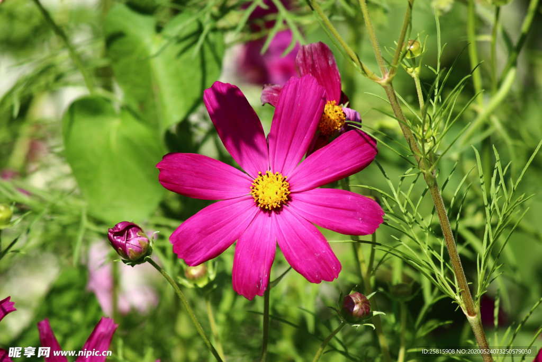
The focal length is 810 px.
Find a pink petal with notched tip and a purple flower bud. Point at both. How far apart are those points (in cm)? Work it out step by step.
Pink petal with notched tip: at (295, 122), depth: about 26.3 cm
Purple flower bud: at (129, 241), depth: about 25.4 cm
Difference in the image plane: about 6.5 cm
Depth difference = 26.3 - 25.4 = 0.9 cm
Straight-line distance = sqrt(difference in the image plane^2 + depth difference^2) = sqrt(6.5^2 + 0.9^2) = 6.6 cm
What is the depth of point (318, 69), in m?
0.27
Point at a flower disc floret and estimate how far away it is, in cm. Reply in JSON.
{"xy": [270, 190], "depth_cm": 26.9}
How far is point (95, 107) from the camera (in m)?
0.37
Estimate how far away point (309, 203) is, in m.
0.27
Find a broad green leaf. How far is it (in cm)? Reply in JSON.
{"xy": [162, 62], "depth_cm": 35.5}
